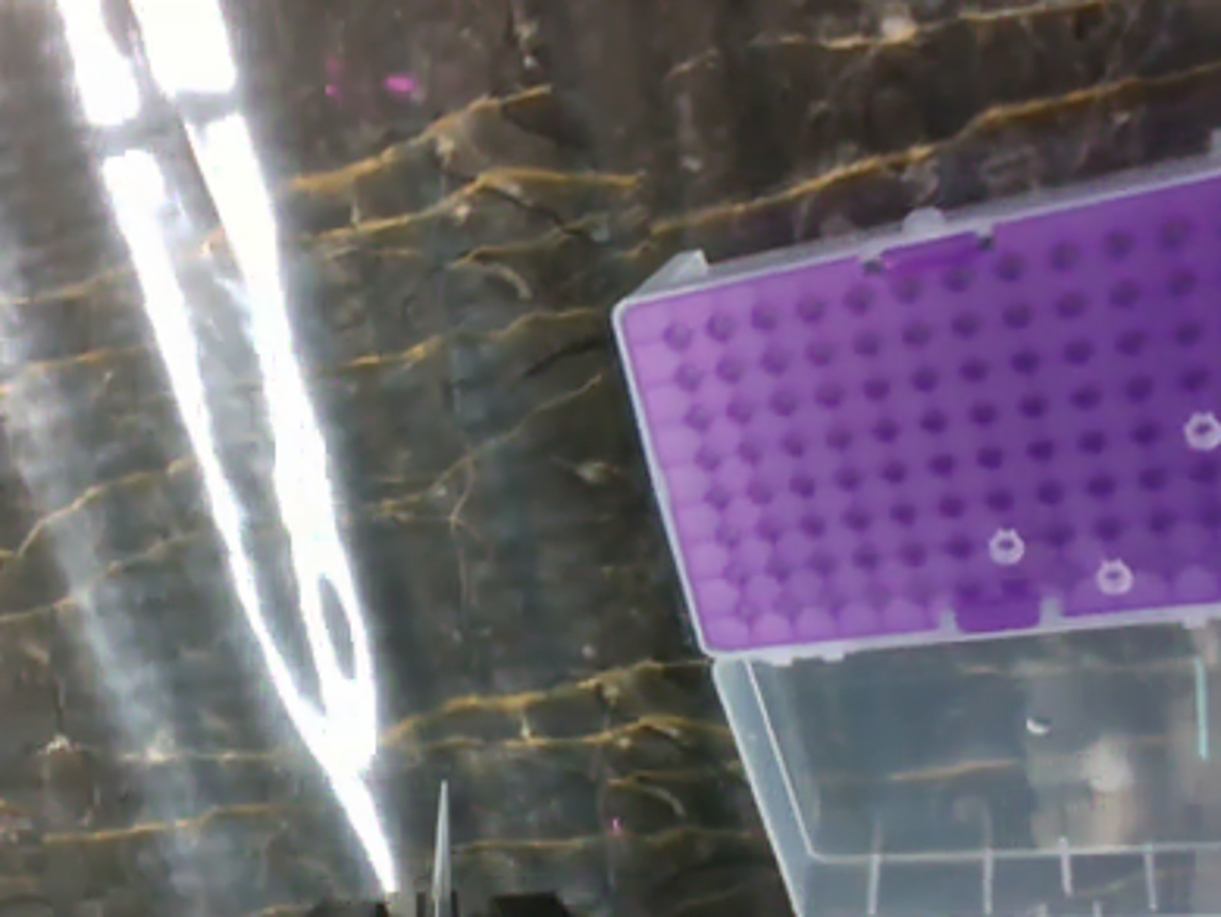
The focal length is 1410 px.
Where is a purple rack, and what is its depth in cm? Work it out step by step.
Location: (990, 411)
Edge pixels: (956, 223), (1020, 628)
Apparent span = √((1020 − 956)² + (628 − 223)²) = 410 px
Physical span ≈ 8.2 cm
Distance from the camera = focal length × physical span / apparent span = 1410 × 8.2 / 410 = 28.2 cm
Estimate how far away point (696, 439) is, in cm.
29.2
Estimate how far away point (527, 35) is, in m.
0.316
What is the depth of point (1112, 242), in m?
0.250
